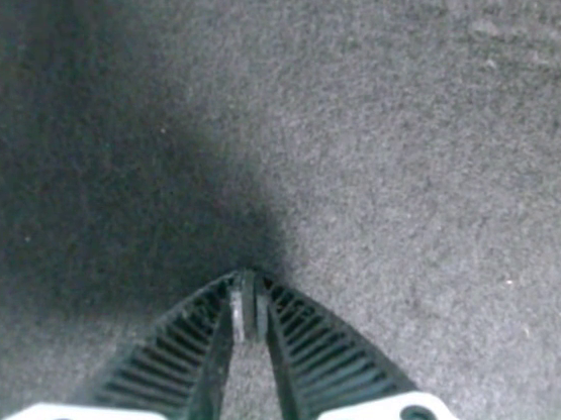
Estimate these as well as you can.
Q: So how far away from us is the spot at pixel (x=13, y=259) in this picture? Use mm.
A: 125 millimeters
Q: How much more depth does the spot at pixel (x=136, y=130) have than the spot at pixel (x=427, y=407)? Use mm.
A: 40 millimeters
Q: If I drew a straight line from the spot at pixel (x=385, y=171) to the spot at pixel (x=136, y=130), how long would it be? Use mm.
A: 71 millimeters
